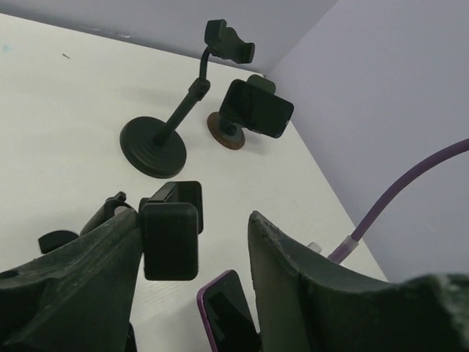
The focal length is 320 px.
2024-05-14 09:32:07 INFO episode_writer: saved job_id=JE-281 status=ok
Would the phone located at (256, 109) make it through a 2 inches-wide passage? Return a boolean.
false
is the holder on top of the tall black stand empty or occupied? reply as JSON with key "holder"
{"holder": "empty"}
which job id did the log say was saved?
JE-281
Now find how far the empty gooseneck stand located at (163, 139) is from the phone located at (256, 109). [inches] Leave out the unit.
7.7
Which is farther from the spot the photo was taken from, the empty gooseneck stand located at (163, 139) or the phone located at (256, 109)?
phone
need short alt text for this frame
Gripper over a white table with dark stands
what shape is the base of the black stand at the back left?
It's round, like a disc.
